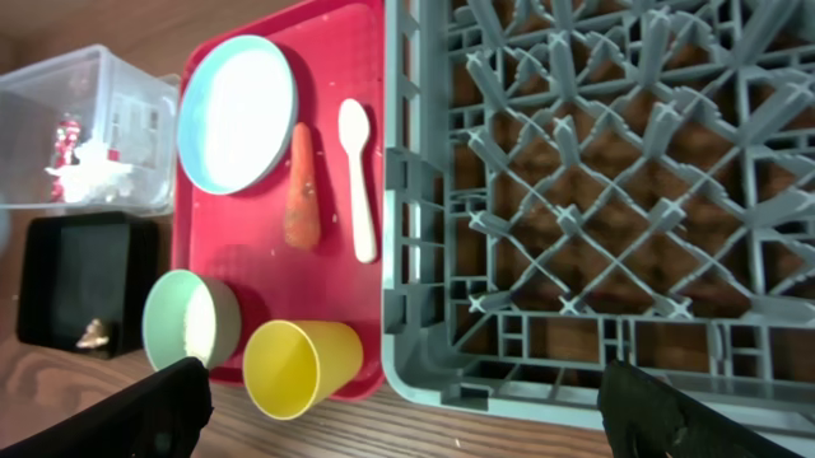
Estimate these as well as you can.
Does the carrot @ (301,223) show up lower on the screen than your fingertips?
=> no
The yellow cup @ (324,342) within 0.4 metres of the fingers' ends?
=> yes
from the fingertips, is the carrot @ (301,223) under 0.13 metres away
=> no
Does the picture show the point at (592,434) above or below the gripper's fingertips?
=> below
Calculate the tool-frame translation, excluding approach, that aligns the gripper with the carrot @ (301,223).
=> 0.099 metres left, 0.086 metres down
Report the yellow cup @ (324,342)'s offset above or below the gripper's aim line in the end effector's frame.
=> 0.147 metres down
